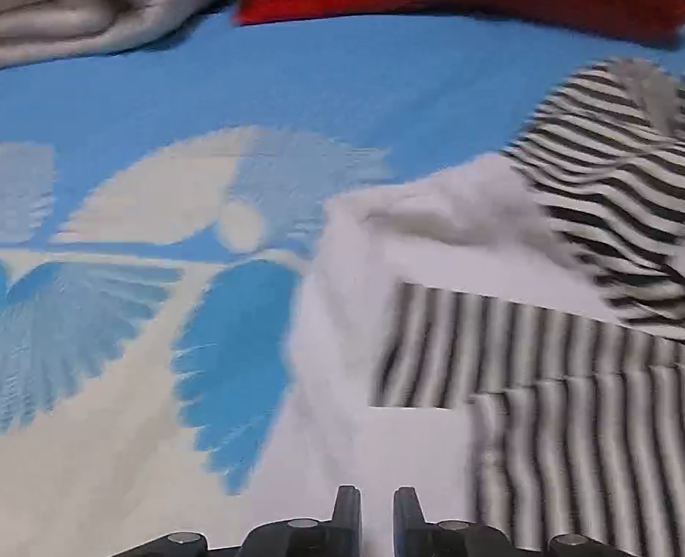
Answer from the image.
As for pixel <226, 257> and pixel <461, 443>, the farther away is pixel <226, 257>.
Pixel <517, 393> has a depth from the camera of 25.5 centimeters.
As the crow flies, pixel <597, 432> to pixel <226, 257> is 23.6 centimeters.
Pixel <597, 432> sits 23.8 centimeters from the camera.
